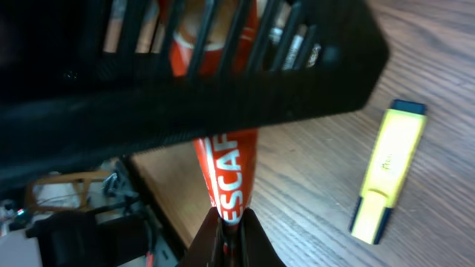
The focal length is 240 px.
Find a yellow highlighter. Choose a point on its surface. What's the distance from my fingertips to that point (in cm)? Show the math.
Where the fingertips would meet: pixel (234, 220), depth ≈ 9.5 cm
Yellow highlighter: pixel (403, 124), depth ≈ 18.0 cm
Ahead = object depth − fingertip depth = 18.0 − 9.5 = 8.5 cm
Right of the fingertips ≈ 12.7 cm
Down from the fingertips ≈ -4.0 cm
Total distance = √(ahead² + right² + down²) = √(8.5² + 12.7² + (-4.0)²) = 15.8 cm
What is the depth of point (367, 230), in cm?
19.2
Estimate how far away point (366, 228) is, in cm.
19.2
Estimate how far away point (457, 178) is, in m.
0.17
